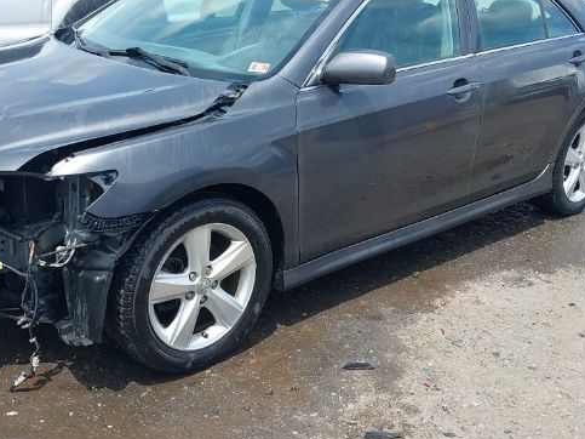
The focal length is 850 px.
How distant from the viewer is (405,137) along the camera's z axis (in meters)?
4.27

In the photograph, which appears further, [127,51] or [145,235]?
[127,51]

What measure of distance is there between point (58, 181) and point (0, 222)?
0.31m

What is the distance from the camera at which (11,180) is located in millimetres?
3353

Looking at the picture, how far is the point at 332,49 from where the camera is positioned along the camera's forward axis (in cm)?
395

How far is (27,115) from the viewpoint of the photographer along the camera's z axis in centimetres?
330

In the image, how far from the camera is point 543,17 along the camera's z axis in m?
5.30

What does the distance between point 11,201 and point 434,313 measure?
7.33 ft

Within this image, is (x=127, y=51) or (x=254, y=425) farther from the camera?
(x=127, y=51)

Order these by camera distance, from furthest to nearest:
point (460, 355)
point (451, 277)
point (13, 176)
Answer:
point (451, 277) > point (460, 355) > point (13, 176)

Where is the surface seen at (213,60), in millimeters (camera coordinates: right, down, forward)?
(-370, -749, 3965)

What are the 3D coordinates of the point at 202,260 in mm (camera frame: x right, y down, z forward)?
(-378, 170, 3594)

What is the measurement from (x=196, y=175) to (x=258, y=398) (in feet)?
3.22

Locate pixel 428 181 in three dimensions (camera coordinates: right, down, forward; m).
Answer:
(0.71, -0.20, 4.53)

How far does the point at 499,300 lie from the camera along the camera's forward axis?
4720mm

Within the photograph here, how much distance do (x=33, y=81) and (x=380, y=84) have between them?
1.54 m

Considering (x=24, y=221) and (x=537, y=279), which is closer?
(x=24, y=221)

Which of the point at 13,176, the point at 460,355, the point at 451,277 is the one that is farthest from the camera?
the point at 451,277

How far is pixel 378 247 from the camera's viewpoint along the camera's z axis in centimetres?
440

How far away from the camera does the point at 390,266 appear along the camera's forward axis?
502cm

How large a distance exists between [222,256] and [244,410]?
0.64 meters

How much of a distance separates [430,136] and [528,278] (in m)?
1.17

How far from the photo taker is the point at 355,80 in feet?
12.4
